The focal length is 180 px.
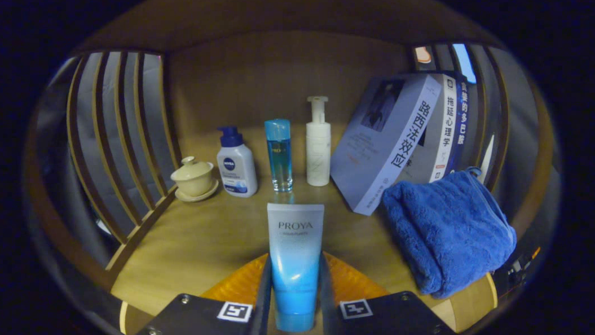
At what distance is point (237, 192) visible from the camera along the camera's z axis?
317mm

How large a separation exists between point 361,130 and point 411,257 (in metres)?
0.24

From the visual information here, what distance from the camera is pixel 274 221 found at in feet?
0.38

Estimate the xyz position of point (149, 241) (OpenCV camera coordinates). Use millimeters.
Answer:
(-231, 122, 194)

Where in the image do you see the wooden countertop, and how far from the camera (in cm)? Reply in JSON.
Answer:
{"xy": [201, 240], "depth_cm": 21.0}

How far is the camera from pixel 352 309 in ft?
0.17

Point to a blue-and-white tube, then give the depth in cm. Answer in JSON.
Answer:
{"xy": [295, 229], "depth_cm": 11.6}

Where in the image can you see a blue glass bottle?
(279,155)

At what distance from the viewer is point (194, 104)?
32.2 cm

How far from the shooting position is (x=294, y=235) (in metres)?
0.12

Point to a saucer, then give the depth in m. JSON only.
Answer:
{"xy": [202, 196], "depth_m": 0.303}

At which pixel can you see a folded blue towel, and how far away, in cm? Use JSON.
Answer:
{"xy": [449, 229], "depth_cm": 12.7}

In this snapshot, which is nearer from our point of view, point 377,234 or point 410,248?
point 410,248

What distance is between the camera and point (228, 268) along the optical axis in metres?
0.17

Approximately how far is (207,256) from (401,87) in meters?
0.38

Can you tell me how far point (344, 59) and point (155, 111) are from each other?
395 millimetres

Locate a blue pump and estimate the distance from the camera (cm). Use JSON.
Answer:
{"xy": [237, 164], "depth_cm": 29.2}

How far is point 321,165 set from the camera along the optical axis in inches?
13.43

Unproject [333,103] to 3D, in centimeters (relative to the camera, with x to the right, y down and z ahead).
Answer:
(7.1, -15.1, 35.1)

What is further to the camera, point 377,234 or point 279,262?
point 377,234

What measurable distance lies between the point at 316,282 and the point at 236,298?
0.221 feet

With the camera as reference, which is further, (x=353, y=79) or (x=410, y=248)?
(x=353, y=79)

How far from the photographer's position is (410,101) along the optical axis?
0.20 meters
